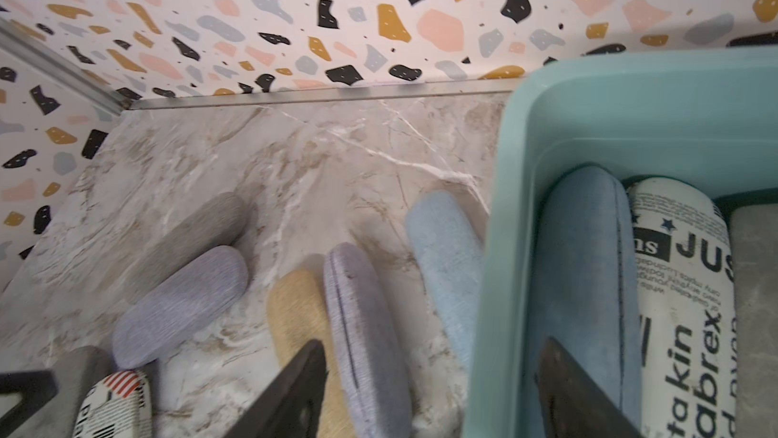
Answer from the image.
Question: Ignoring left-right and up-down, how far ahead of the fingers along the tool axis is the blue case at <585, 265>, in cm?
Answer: Close to 7.1 cm.

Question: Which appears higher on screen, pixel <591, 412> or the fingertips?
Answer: The fingertips are higher in the picture.

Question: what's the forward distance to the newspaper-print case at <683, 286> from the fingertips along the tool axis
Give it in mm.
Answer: Roughly 69 mm ahead of the tips.

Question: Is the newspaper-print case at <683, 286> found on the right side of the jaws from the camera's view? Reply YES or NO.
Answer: YES

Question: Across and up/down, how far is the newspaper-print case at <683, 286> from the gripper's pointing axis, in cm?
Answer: Shift 13.6 cm right and 4.1 cm down.

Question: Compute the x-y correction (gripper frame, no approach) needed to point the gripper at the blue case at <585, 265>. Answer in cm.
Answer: You'd move 8.1 cm right and 2.9 cm down.

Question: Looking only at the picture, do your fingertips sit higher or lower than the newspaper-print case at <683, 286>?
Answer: In the picture, the fingertips appear lower than the newspaper-print case at <683, 286>.

